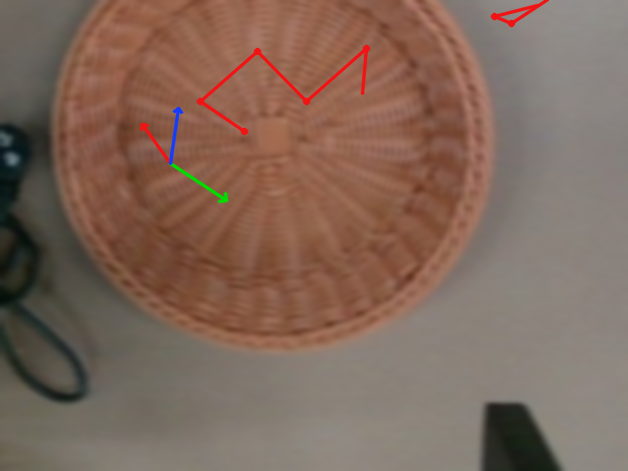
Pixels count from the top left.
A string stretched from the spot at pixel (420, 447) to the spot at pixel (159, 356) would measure 22.1 centimeters.
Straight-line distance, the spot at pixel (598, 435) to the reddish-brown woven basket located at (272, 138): 35.5 centimeters.
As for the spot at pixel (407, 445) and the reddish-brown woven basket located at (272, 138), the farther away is the spot at pixel (407, 445).
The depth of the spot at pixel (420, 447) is 69.9 centimeters.
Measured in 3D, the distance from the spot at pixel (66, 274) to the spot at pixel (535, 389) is 37.6 centimeters.
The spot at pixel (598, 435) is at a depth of 69.1 centimeters.
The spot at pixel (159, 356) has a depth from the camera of 67.6 centimeters.
